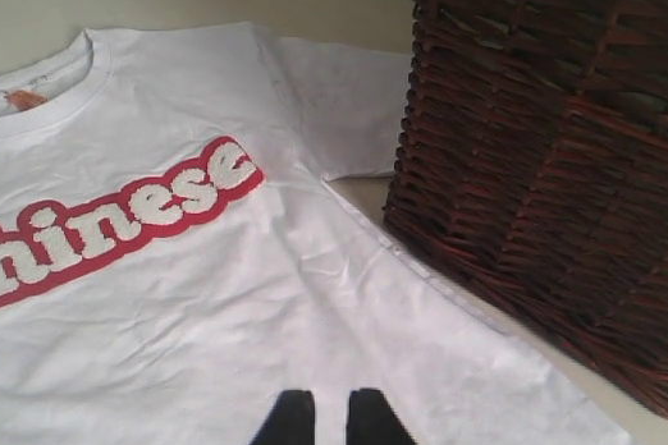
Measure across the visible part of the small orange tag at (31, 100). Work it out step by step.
Real span ≈ 3.4 cm
Endpoints: (8, 100), (46, 100)
Span in pixels = 46 − 8 = 38 px
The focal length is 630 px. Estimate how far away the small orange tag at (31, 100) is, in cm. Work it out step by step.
Depth = focal length × real span ÷ span in pixels = 630 × 3.4 ÷ 38 = 56.4 cm
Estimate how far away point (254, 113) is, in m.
0.591
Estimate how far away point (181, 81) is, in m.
0.608
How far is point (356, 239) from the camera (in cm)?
50.9
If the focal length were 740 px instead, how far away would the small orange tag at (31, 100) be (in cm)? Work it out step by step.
Depth = focal length × real span ÷ span in pixels = 740 × 3.4 ÷ 38 = 66.2 cm
